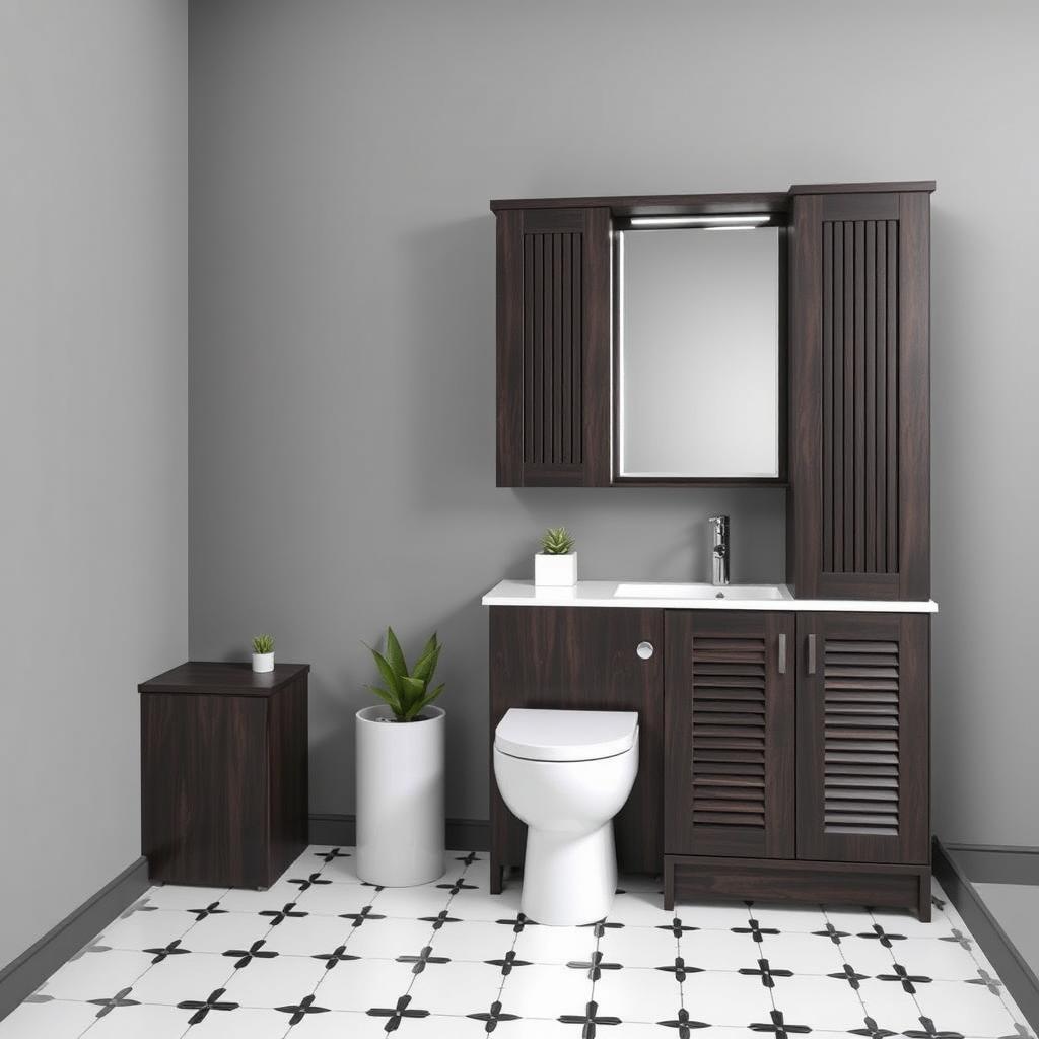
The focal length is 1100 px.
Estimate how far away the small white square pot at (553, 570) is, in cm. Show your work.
Opposite edges: (533, 570), (577, 570)
True size ~ 12.6 cm
Size in the image = 577 - 533 = 44 px
Distance = focal length * true size / size in the image = 1100 * 12.6 / 44 = 315.0 cm
